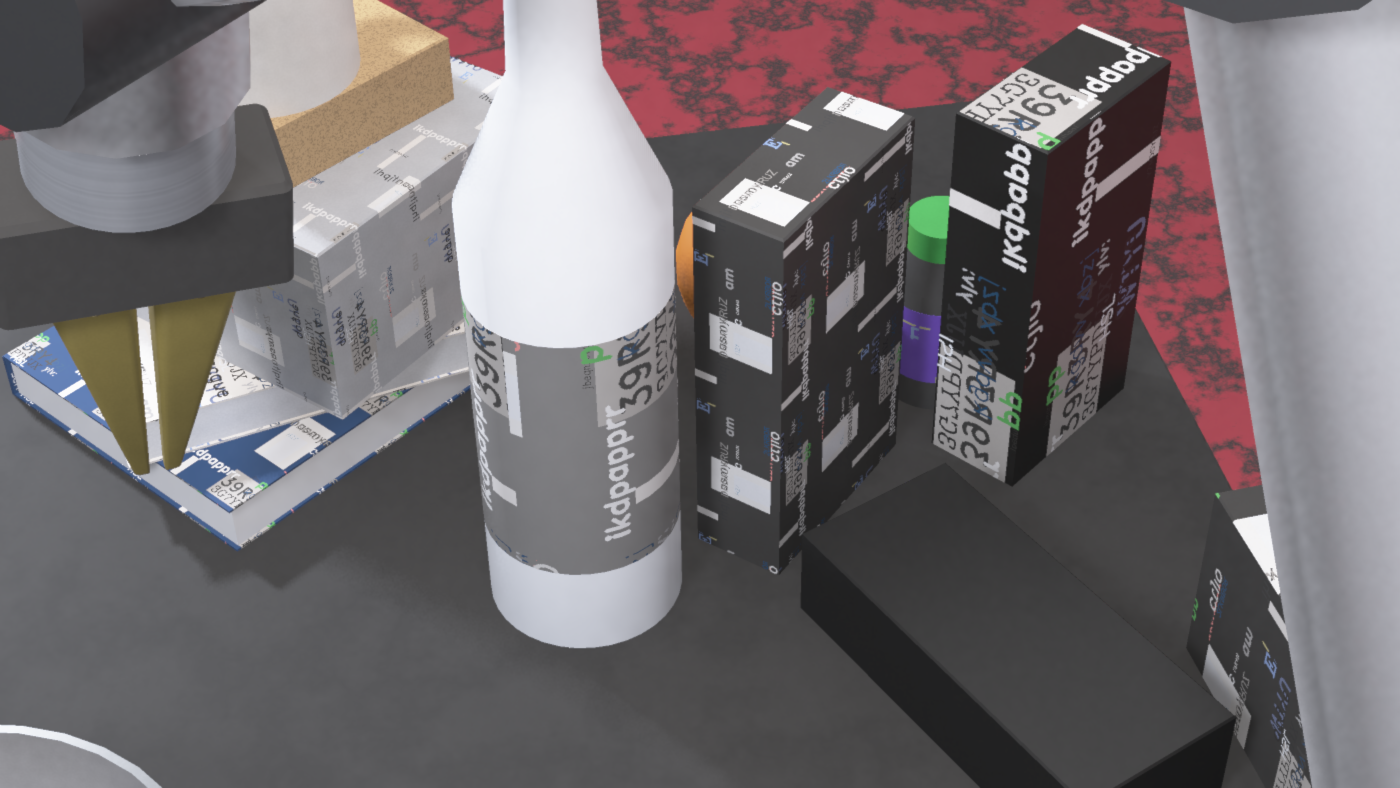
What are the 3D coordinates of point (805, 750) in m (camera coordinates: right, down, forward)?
(0.039, 0.131, 0.827)

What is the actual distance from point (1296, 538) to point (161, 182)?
36.4cm

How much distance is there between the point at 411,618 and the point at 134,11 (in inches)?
13.88

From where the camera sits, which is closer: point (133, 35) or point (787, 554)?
point (133, 35)

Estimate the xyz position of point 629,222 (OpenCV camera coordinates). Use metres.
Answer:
(-0.024, -0.057, 0.751)

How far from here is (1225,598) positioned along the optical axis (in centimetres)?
81.7

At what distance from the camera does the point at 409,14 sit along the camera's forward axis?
100.73 inches

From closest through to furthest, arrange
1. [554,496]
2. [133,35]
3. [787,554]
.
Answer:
1. [133,35]
2. [554,496]
3. [787,554]

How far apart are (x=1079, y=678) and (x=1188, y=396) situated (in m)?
1.285

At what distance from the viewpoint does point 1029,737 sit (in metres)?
0.776

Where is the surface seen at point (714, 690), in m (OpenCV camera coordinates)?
(0.005, 0.112, 0.850)

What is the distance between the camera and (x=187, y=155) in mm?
672

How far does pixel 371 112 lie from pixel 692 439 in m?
0.194

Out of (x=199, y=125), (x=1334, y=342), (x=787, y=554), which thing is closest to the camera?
(x=1334, y=342)

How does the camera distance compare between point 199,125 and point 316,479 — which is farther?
point 316,479

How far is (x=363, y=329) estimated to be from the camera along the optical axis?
891 millimetres

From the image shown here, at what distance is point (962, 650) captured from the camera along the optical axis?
80.7 centimetres

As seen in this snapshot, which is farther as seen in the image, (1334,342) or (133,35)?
(133,35)

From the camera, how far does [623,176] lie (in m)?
0.747

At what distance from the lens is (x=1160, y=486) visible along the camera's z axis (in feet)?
3.059

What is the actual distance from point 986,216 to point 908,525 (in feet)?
0.400

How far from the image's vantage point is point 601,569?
2.759 ft

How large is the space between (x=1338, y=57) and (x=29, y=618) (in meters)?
0.635
